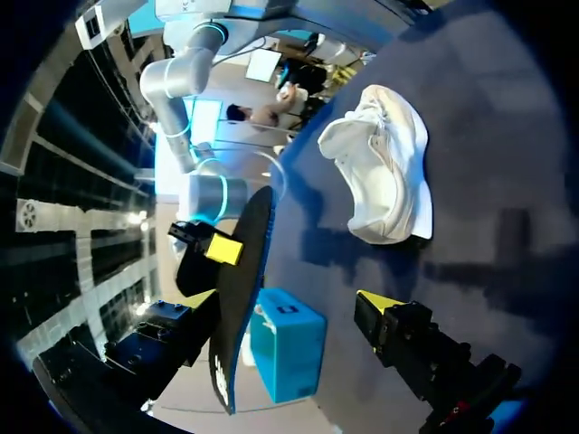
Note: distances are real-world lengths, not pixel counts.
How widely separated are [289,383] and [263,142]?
7.613ft

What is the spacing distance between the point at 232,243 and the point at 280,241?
67.3cm

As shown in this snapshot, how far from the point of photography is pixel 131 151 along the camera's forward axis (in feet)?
13.542

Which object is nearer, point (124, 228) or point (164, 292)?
point (164, 292)

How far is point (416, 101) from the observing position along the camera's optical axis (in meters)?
0.224

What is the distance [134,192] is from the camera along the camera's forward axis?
4.699m

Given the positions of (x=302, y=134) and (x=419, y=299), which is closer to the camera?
(x=419, y=299)

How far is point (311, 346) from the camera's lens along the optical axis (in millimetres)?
430

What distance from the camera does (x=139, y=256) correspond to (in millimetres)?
5104

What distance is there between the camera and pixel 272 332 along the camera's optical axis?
0.754 meters

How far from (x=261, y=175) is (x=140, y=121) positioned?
5.334 metres

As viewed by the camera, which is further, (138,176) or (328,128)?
(138,176)

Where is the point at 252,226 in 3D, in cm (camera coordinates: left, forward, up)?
(3.2, 17.5, -0.5)

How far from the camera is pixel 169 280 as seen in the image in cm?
212.6

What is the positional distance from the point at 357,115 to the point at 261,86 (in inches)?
104.43

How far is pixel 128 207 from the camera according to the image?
4.523 m

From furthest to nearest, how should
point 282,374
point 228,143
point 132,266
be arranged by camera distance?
1. point 132,266
2. point 228,143
3. point 282,374

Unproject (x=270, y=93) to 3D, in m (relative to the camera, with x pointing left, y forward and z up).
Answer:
(0.250, 2.246, 1.795)

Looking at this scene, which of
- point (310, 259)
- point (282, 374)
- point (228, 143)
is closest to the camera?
point (282, 374)

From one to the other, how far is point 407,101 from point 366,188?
7.55 inches

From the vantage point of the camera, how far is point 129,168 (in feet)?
13.953

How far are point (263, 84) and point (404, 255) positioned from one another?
2838 millimetres

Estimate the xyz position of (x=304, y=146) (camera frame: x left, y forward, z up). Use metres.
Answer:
(-0.062, 0.676, 0.282)
